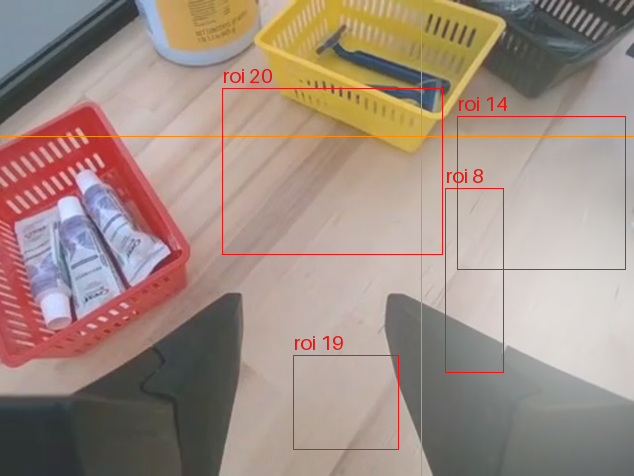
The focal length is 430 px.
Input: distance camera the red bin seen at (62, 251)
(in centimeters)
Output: 27.9 cm
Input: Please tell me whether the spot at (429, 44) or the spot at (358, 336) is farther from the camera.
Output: The spot at (429, 44)
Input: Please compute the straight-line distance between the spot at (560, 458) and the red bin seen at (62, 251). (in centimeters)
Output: 30.5 cm
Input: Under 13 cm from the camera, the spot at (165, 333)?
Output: No
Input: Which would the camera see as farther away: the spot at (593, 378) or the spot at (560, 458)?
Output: The spot at (593, 378)
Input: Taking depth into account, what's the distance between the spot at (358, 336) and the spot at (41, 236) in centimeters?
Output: 23.0 cm
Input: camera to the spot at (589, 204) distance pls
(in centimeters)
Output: 31.7 cm
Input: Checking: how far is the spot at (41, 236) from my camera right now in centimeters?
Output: 28.6 cm
